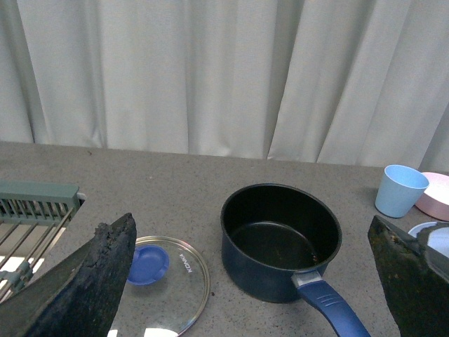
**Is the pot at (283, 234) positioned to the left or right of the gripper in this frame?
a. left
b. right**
b

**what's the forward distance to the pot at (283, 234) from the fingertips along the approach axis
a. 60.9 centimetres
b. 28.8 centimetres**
b

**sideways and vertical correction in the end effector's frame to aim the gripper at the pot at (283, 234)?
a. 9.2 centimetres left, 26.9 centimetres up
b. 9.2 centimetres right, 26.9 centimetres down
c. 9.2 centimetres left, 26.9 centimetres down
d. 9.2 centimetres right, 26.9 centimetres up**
b

